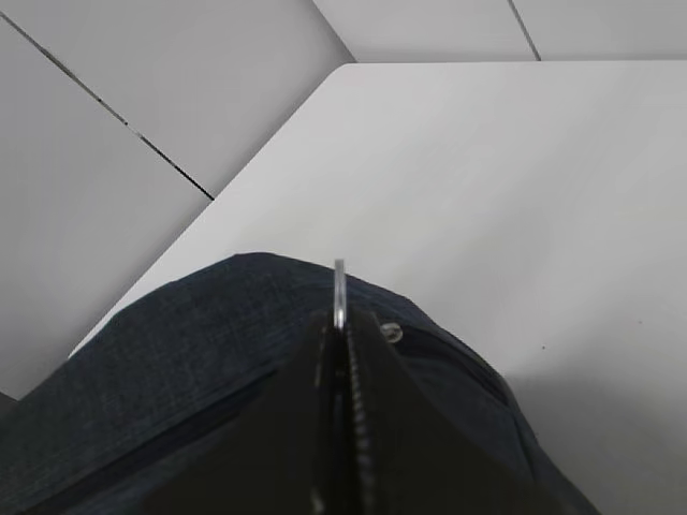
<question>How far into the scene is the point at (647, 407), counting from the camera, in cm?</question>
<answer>Approximately 26 centimetres</answer>
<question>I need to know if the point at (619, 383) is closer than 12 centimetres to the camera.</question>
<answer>No</answer>
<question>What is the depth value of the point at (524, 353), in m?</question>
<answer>Approximately 0.32 metres</answer>
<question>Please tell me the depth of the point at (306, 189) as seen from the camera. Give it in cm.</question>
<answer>Approximately 64 centimetres</answer>
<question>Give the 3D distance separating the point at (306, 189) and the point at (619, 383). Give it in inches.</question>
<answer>Approximately 17 inches</answer>
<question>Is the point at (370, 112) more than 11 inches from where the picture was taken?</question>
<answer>Yes</answer>
